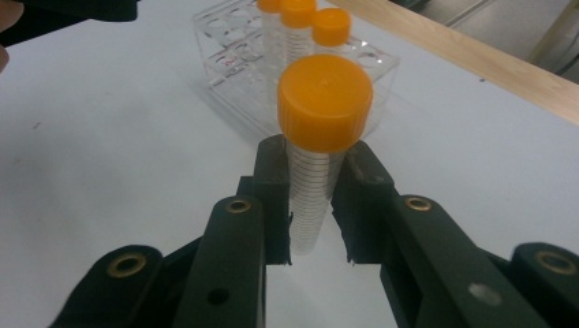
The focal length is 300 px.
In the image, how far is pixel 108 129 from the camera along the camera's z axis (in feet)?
0.889

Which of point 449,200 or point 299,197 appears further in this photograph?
point 449,200

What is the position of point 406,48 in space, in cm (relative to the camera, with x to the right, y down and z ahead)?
(13.5, -13.3, 34.2)

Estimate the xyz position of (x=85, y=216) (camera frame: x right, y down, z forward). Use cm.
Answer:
(-15.3, 4.0, 22.1)

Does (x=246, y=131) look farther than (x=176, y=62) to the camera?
No

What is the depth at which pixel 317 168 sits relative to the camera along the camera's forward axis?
72mm

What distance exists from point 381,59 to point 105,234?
0.776ft

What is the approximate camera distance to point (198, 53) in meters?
0.337

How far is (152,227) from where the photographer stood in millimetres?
216

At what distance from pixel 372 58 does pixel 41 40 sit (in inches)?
15.16

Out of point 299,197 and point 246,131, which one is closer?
point 299,197

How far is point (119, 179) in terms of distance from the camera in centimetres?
24.0

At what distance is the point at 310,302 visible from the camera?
7.37 inches

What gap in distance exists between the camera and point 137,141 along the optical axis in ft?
0.862

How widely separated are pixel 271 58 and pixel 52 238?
0.202 metres

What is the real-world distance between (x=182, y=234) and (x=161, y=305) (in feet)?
0.542

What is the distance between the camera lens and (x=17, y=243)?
0.209 m

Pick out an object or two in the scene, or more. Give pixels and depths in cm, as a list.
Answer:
- orange-capped tube (314, 145): 6.0 cm
